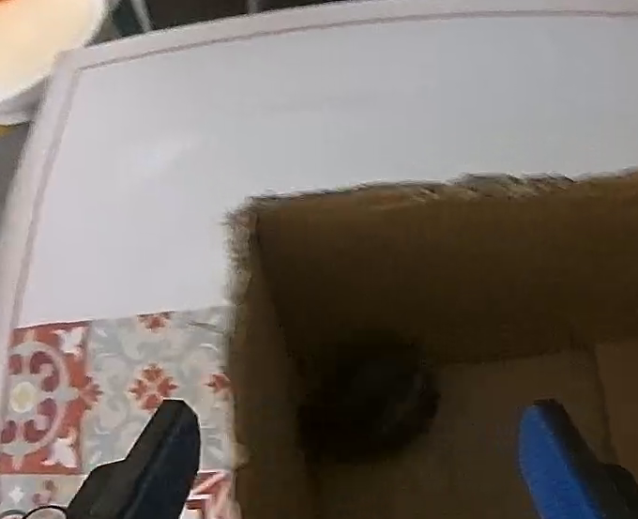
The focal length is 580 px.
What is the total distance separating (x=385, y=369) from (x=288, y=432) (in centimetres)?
6.5

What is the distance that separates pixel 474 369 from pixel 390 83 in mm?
239

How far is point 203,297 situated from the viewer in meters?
0.345

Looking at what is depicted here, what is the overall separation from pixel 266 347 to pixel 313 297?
0.124ft

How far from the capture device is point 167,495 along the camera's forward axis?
3.67 inches

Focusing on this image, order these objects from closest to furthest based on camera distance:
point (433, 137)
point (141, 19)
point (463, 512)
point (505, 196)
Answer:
point (505, 196) → point (463, 512) → point (433, 137) → point (141, 19)

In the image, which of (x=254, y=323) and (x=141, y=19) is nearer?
(x=254, y=323)

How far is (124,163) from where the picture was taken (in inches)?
16.27

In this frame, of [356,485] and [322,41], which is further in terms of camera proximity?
[322,41]

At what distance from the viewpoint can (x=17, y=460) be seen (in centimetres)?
29.9

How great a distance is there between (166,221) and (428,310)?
0.677 ft

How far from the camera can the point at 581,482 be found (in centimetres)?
8.1

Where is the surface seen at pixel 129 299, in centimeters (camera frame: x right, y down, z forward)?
(-11.9, 2.5, 35.0)

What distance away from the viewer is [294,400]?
0.821 ft

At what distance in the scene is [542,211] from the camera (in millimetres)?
189

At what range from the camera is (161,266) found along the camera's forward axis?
360 millimetres

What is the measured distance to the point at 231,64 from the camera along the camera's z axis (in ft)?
1.512

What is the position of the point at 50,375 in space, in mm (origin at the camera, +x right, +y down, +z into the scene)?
(-168, 71, 326)

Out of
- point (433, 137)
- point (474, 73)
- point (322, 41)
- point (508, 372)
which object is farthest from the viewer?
point (322, 41)

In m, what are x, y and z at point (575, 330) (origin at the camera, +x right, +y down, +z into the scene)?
(0.130, 0.036, 0.271)

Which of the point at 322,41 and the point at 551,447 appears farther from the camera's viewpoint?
the point at 322,41

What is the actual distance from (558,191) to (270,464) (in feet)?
0.429

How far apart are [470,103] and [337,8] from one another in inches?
6.56
